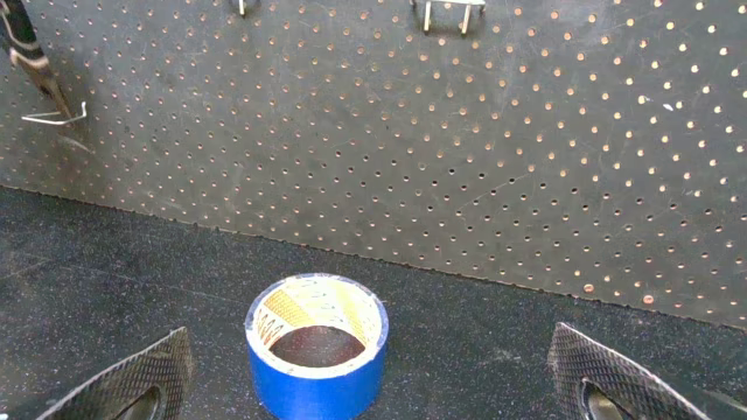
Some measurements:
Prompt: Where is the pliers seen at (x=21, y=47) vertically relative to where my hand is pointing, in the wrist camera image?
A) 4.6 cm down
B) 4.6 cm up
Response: B

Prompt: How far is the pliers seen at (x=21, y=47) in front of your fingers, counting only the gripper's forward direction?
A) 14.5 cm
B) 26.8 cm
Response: B

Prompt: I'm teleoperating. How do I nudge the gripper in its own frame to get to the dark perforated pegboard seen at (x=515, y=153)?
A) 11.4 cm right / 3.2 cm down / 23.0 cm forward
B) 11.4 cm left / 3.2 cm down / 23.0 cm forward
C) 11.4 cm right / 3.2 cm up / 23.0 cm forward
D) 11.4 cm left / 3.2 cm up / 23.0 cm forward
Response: A

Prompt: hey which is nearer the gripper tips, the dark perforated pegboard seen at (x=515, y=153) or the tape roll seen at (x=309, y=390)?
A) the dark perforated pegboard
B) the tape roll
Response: B

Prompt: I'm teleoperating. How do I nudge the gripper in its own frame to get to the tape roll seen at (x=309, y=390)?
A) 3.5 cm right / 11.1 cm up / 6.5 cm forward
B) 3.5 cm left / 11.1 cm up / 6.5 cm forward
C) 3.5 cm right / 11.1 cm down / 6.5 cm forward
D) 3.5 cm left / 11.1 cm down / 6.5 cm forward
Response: D

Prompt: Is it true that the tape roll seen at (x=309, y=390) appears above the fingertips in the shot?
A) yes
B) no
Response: B

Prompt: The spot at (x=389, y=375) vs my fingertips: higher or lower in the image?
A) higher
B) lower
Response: B

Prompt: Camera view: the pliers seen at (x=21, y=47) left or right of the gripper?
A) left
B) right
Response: A

